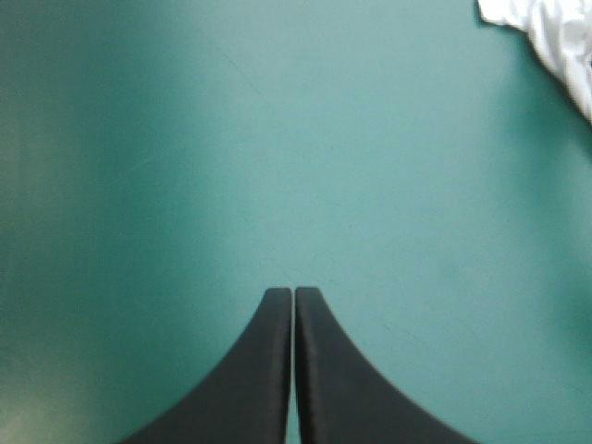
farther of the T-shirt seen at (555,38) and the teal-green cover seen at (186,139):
the T-shirt
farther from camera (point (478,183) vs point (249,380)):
point (478,183)
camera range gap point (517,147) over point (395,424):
0.424 m
